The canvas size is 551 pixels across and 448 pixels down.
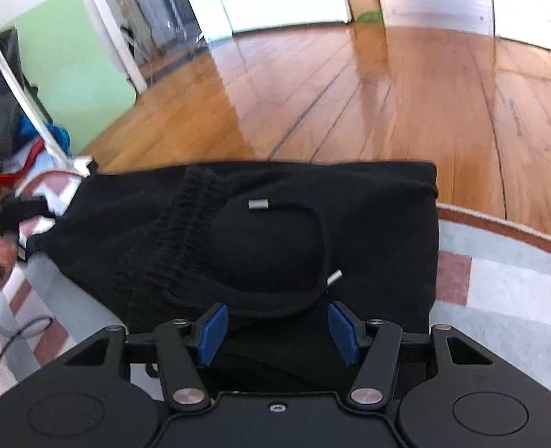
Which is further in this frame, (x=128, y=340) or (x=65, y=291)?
(x=65, y=291)

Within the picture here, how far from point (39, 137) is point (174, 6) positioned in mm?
2018

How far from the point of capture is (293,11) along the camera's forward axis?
1277 mm

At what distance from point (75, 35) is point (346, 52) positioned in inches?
37.97

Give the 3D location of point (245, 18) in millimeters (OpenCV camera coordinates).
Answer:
(-178, -1224, 1471)

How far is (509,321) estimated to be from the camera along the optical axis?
20.9cm

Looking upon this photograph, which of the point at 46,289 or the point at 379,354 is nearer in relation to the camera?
the point at 379,354

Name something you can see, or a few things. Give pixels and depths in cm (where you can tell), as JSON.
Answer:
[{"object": "white rack leg", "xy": [12, 83]}, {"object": "green panel", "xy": [63, 65], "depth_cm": 76.4}, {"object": "cable", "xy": [7, 345]}, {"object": "drawstring", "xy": [326, 239]}, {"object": "checked rug", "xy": [524, 284], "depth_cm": 22.6}]

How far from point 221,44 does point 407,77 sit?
1.291 meters

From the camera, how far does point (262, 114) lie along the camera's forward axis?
62.5 cm

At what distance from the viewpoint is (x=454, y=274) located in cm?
26.2

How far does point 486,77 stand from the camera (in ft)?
1.781

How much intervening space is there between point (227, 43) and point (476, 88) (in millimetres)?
1400

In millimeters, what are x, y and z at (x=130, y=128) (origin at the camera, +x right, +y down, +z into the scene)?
(-479, -322, 877)

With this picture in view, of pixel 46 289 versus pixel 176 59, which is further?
pixel 176 59

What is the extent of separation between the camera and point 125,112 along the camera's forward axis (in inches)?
41.58

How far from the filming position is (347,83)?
2.116 feet

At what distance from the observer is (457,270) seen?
26.4cm
